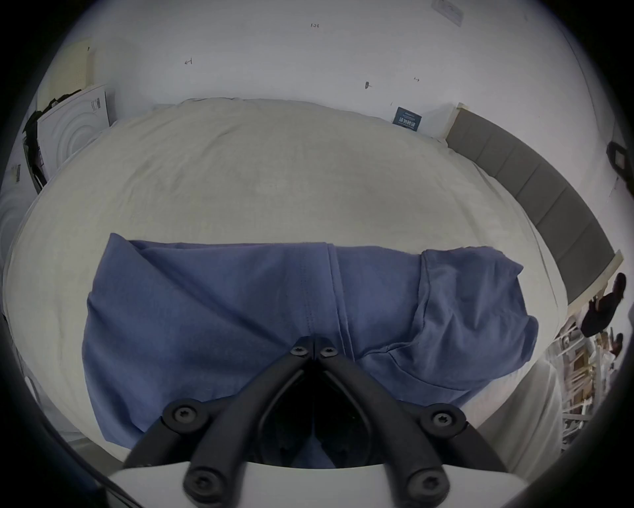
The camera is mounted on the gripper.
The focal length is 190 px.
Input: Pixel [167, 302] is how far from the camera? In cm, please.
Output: 11.7 cm.
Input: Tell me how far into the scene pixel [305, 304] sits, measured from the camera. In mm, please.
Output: 134 mm.
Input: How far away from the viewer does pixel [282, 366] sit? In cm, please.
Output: 7.4 cm.
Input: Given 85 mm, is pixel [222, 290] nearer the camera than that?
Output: Nope.
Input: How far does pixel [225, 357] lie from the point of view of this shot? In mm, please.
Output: 110 mm.
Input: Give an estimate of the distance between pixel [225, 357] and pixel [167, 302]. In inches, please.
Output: 2.6 in.
